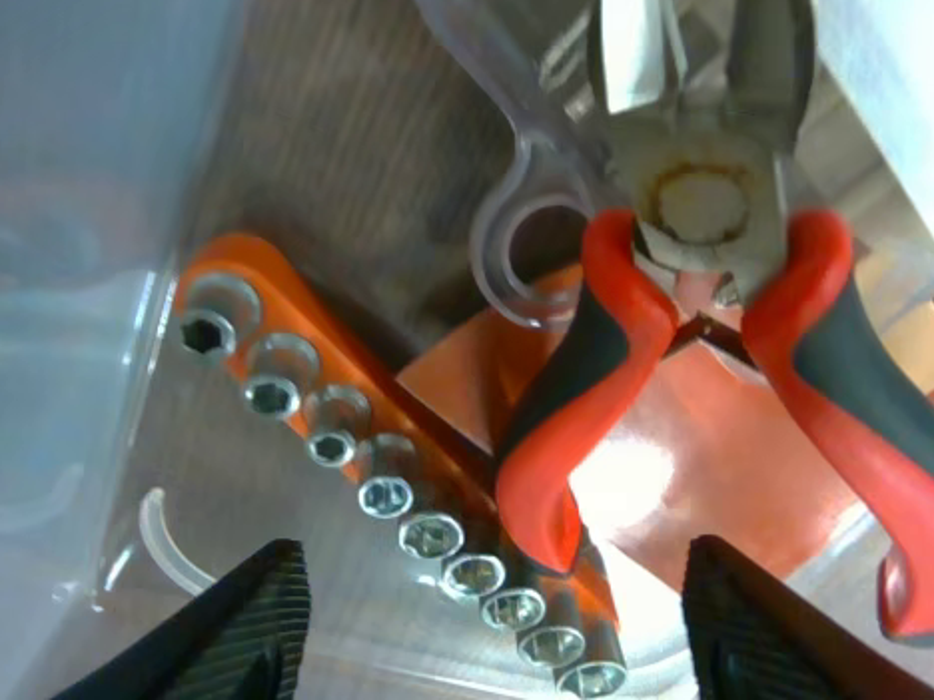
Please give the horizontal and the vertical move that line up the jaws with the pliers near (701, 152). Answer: Right: 0.8 inches, up: 2.4 inches.
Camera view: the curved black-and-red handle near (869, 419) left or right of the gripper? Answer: Right.
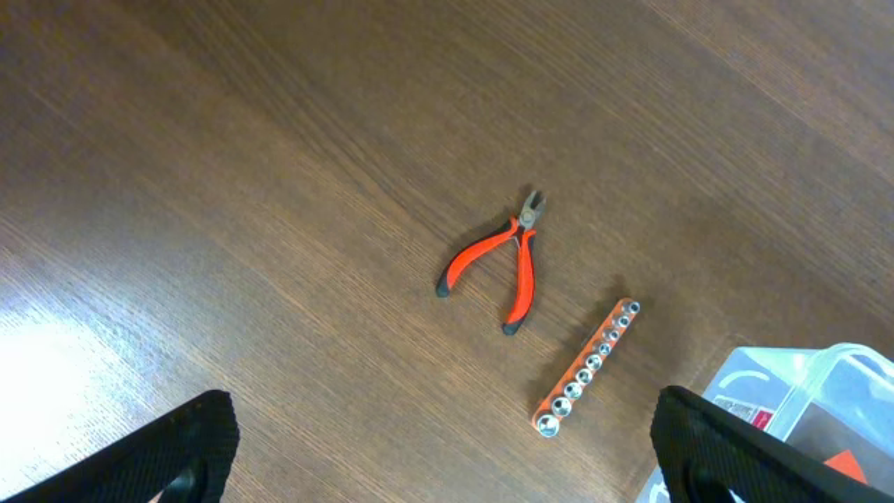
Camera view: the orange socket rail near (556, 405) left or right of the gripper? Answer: Right.
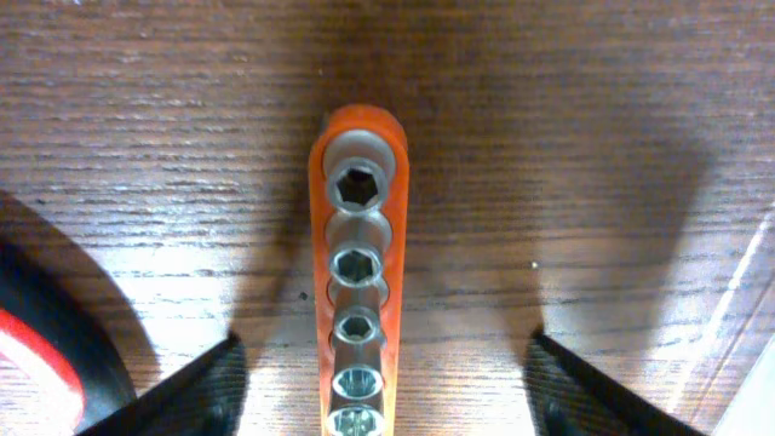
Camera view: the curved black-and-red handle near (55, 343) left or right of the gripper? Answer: Left.
